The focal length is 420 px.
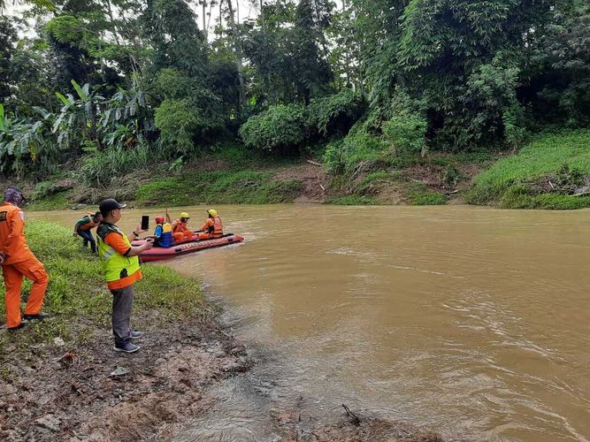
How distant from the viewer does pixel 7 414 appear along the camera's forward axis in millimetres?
3000

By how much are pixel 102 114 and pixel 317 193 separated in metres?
14.1

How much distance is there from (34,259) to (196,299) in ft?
6.83

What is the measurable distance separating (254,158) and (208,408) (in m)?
23.1

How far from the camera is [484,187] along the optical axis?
1593 centimetres

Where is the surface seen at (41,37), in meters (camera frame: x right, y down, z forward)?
(-16.80, -12.14, 27.90)

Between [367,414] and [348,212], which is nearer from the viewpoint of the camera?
[367,414]

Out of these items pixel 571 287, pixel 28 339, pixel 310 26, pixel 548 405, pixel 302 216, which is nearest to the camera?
pixel 548 405

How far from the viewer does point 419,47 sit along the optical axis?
62.1 feet

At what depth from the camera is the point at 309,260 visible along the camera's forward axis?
8418 mm

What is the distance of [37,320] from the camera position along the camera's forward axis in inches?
175

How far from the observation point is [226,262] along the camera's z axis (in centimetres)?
870

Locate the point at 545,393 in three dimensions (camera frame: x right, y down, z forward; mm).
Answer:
(1948, 1346, 3327)

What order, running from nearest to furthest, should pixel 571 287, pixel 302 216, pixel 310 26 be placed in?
pixel 571 287, pixel 302 216, pixel 310 26

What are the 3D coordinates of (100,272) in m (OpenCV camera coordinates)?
(-2.97, 0.79, 6.45)

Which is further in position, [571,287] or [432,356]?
[571,287]

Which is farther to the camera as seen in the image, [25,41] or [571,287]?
[25,41]

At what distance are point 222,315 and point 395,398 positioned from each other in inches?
110

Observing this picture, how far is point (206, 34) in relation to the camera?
27201 mm

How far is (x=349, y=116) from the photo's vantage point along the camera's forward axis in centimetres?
2383

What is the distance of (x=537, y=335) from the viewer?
14.3 ft

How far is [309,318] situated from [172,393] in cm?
215

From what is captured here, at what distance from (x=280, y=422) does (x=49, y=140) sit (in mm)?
27057
